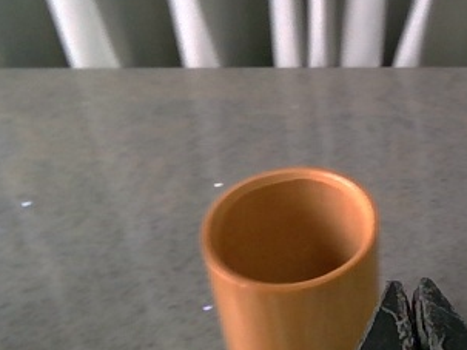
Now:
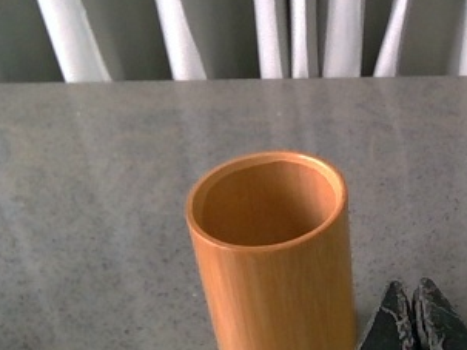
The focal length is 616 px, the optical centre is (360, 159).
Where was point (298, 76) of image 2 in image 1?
[314, 63]
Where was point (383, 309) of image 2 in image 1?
on the gripper
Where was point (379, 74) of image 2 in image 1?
[401, 64]
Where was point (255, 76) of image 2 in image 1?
[268, 63]
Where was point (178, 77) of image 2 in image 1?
[188, 64]
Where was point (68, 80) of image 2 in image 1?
[75, 66]
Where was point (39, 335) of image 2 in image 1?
out of view
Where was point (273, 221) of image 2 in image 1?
[294, 241]
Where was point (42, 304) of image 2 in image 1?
[47, 315]
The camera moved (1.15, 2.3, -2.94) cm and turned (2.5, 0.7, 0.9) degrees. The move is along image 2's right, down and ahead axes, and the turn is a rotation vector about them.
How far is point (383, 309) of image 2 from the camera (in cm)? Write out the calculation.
In image 1: it moves with the camera, so can't triangulate
Depth by eye ≈ 8.9 cm
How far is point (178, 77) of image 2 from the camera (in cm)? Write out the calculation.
In image 1: (188, 64)
Lens distortion: small
With the camera's turn undone = (188, 64) rotated by (-2.5, -0.7, -0.9) degrees = (180, 94)
Disparity in y = 94 - 77 = 17 px
Pixels from centre = 94 - 159 = -65 px
Depth = (focal length · move down - pixels from centre · move ahead) / disparity = (616 · 2.3 - (-65) · (-2.94)) / 17 = (1416.8 - 191.1) / 17 = 1225.7 / 17 = 72.1 cm
